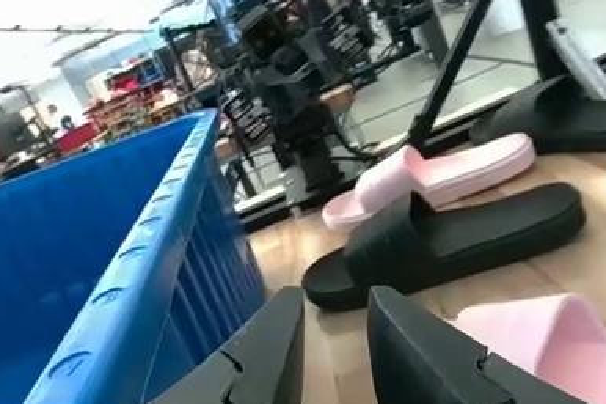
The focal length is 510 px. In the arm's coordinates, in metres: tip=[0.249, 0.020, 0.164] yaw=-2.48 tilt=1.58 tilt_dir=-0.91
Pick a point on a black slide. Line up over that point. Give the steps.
Black slide: pixel (415, 249)
Going straight down, the gripper lands: below the picture
Error right in the picture ~ 0.035 m
Error up in the picture ~ 0.302 m
Picture right, in the arm's axes = (cos(yaw), sin(yaw)) = (cos(-2.48), sin(-2.48)) = (-0.789, -0.614)
Picture up, in the arm's axes = (-sin(yaw), cos(yaw)) = (0.614, -0.789)
Move = error right * picture right + error up * picture up = 0.035 * (-0.789, -0.614) + 0.302 * (0.614, -0.789) = (0.158, -0.260) m
Target = tip + move = (0.249, 0.020) + (0.158, -0.260) = (0.407, -0.240) m
Length of the move = sqrt(0.158**2 + (-0.260)**2) = 0.304 m
Already lined up (within 0.02 m)? 0.304 >= 0.02, so no
